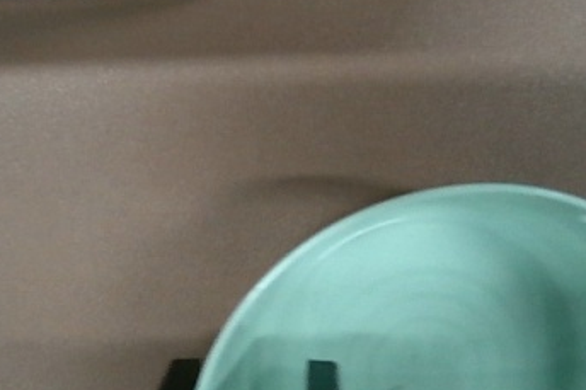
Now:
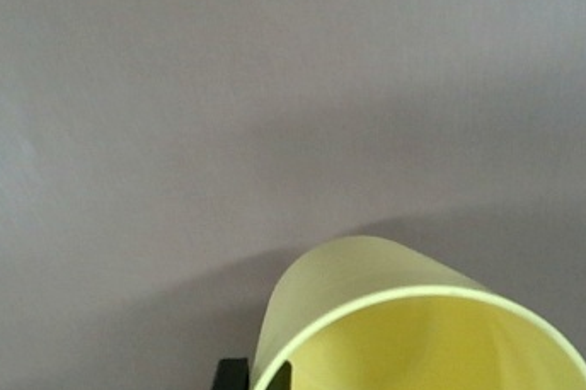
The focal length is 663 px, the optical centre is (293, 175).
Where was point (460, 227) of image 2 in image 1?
out of view
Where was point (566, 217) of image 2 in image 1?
out of view
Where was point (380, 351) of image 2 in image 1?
out of view
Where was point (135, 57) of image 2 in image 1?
out of view
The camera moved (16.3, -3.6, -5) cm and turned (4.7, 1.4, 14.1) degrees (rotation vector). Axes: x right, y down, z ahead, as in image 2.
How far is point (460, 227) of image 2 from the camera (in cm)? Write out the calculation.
Same point in image 1: out of view, so can't triangulate
Estimated depth ≈ 24.0 cm
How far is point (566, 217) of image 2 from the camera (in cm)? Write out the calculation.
Same point in image 1: out of view, so can't triangulate
Estimated depth ≈ 24.4 cm
